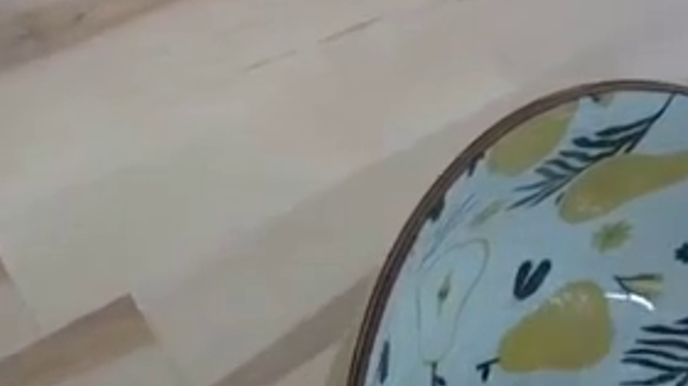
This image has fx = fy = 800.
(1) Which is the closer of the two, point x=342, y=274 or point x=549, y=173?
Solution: point x=549, y=173
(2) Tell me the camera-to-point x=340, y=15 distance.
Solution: about 29.8 cm
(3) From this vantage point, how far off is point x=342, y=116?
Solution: about 28.1 cm
